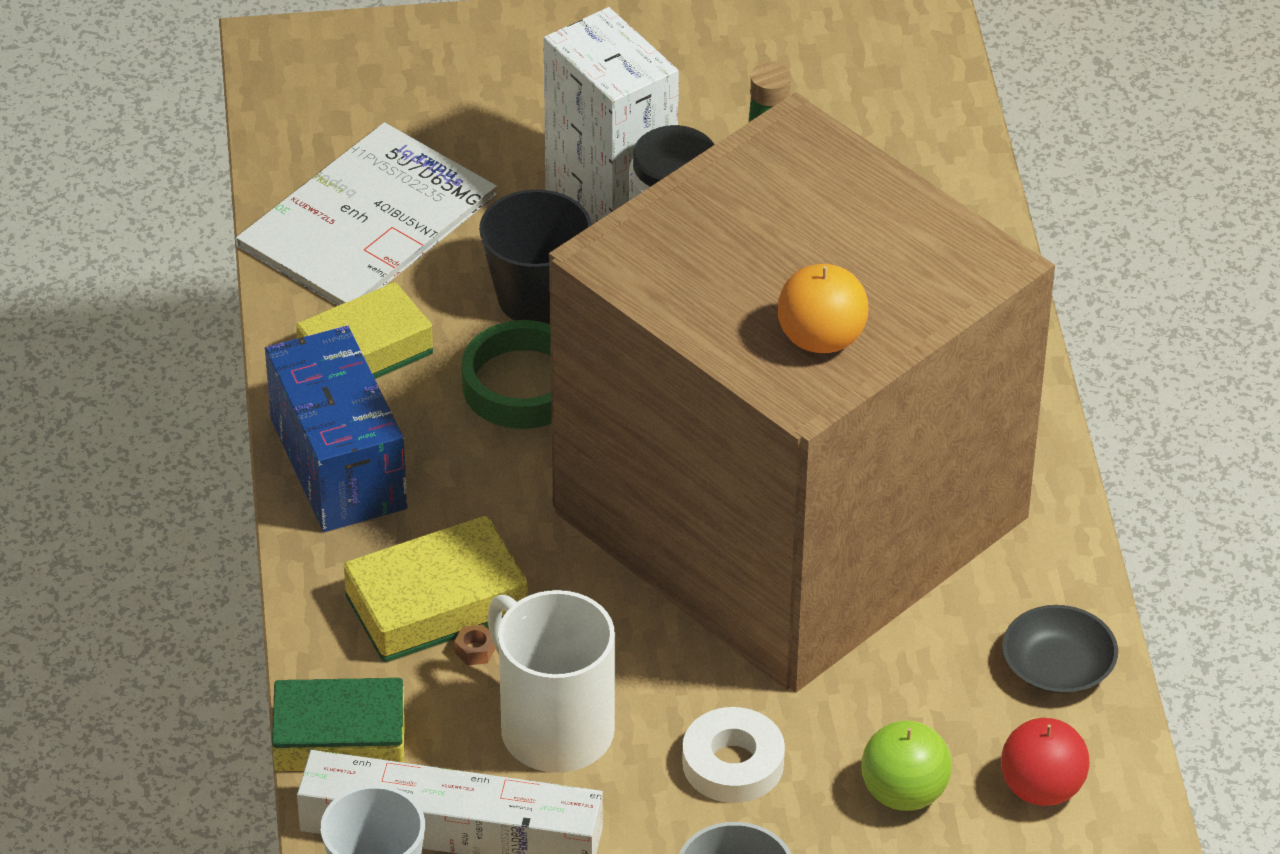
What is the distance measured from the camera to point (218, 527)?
4.02m

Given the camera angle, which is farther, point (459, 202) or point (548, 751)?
point (459, 202)

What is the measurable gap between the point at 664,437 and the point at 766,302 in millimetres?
123

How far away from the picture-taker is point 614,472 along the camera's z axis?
298.2cm

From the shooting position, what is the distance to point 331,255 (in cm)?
325.8

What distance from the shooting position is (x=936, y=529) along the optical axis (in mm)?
2980

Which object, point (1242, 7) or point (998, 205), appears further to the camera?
point (1242, 7)

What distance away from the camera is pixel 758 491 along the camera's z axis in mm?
2847

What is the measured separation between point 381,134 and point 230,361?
2.848ft

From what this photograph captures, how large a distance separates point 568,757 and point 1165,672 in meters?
1.14

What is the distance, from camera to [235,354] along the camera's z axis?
4.19 meters

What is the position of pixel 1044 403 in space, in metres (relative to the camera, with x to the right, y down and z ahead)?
(0.309, -0.018, 3.162)

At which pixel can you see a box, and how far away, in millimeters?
[463, 806], 2832 millimeters

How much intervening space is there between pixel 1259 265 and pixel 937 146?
3.309ft

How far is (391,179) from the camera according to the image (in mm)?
3320

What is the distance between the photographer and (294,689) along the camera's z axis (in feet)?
9.57

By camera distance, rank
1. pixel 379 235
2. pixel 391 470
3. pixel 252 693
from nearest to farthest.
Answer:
pixel 391 470 → pixel 379 235 → pixel 252 693

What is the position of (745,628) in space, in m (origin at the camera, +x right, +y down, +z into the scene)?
(0.075, 0.144, 2.958)
